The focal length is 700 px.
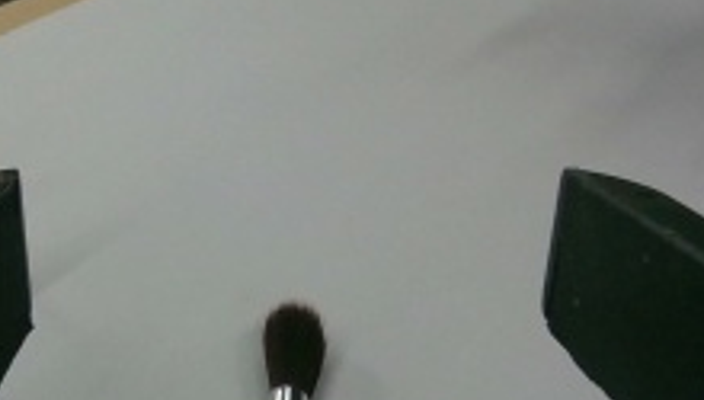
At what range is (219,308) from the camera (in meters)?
0.259

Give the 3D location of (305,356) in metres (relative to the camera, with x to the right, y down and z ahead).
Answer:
(-0.016, 0.052, 0.234)

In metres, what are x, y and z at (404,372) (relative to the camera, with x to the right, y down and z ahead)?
(0.017, 0.058, 0.244)

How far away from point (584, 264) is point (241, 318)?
0.175m

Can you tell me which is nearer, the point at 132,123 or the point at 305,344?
the point at 305,344

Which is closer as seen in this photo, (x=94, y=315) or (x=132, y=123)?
(x=94, y=315)

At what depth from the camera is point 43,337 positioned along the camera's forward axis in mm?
239

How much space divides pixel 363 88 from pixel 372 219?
119 mm

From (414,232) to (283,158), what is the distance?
7.8 centimetres

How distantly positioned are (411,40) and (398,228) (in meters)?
0.193

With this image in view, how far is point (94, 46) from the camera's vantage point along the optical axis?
0.428 m

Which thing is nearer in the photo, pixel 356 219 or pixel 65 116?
pixel 356 219

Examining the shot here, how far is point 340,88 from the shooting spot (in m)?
0.403

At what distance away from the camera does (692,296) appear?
8.4 centimetres

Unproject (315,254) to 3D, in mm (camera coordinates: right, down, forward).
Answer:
(-16, 22, 288)

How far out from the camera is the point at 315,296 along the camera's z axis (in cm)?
26.9

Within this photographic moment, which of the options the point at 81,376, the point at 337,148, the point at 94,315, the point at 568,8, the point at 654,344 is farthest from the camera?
the point at 568,8

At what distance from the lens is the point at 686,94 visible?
0.417 metres

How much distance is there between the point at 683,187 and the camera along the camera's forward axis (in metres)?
0.344

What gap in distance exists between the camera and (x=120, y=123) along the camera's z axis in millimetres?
359

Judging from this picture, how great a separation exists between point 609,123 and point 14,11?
427mm

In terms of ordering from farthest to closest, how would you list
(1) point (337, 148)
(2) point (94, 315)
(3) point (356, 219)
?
(1) point (337, 148) → (3) point (356, 219) → (2) point (94, 315)
